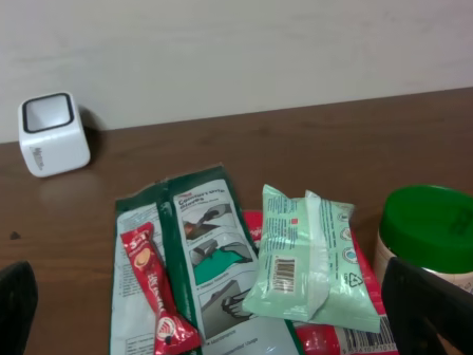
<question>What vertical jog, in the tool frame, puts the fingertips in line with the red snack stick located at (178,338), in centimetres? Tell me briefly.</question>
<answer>Go 12.9cm down.</answer>
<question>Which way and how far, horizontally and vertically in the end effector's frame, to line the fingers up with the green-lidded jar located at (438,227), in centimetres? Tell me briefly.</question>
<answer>The gripper should go 15.1cm right and 5.6cm down.</answer>
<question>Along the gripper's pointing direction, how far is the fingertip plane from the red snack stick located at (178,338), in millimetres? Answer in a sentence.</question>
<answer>In the gripper's forward direction, the gap from the tips to the red snack stick located at (178,338) measures 88mm.</answer>
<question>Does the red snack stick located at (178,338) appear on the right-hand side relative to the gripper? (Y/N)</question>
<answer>N</answer>
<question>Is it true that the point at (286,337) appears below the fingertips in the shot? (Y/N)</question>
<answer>Y.</answer>
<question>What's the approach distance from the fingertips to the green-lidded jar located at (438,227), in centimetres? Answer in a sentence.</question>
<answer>Only counting the approach direction, the green-lidded jar located at (438,227) is forward of the fingertip plane by 11.3cm.</answer>
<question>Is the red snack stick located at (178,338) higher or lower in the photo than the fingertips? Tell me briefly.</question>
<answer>In the photo, the red snack stick located at (178,338) appears lower than the fingertips.</answer>
